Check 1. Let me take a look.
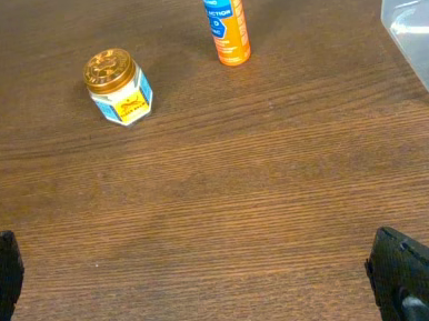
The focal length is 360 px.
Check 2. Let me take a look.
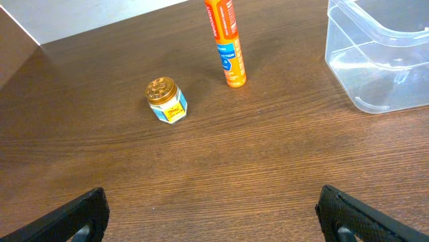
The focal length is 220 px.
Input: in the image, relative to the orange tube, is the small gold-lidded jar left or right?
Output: left
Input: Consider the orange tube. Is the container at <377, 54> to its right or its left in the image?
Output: right
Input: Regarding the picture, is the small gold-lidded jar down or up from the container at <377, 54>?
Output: down
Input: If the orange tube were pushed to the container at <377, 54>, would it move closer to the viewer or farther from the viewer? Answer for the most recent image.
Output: closer
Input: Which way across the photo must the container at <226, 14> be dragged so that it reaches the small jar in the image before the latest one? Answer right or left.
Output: left
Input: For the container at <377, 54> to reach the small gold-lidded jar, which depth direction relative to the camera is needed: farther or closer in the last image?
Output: farther
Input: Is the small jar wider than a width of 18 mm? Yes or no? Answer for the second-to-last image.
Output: yes
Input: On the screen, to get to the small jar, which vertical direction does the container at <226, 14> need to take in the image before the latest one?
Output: down
